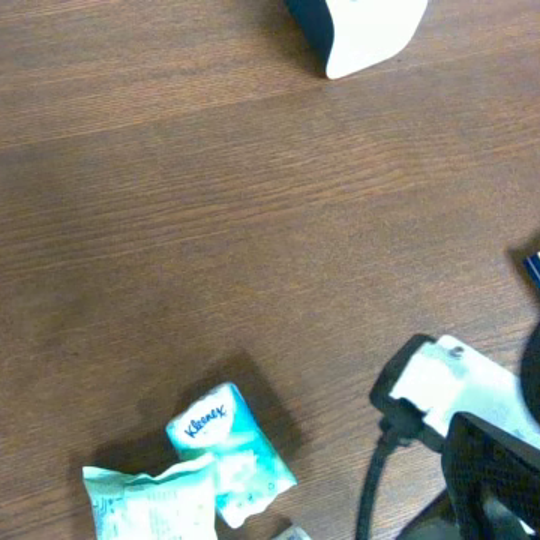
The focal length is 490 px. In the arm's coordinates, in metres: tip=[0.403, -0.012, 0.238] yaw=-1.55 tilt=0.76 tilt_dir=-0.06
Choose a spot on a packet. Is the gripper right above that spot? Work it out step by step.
Packet: pixel (213, 429)
Spot straight below the gripper: (178, 427)
Error right in the image: about 0.022 m
Error up in the image: about 0.000 m
Image right, in the arm's axes = (cos(yaw), sin(yaw)) = (cos(-1.55), sin(-1.55)) = (0.021, -1.000)
Image up, in the arm's axes = (-sin(yaw), cos(yaw)) = (1.000, 0.021)
Move = error right * image right + error up * image up = 0.022 * (0.021, -1.000) + 0.000 * (1.000, 0.021) = (0.000, -0.022) m
New position = tip + move = (0.403, -0.012) + (0.000, -0.022) = (0.403, -0.034) m
Length of the move = sqrt(0.000^2 + (-0.022)^2) = 0.022 m
Lined up (within 0.02 m)? 0.022 >= 0.02, so no
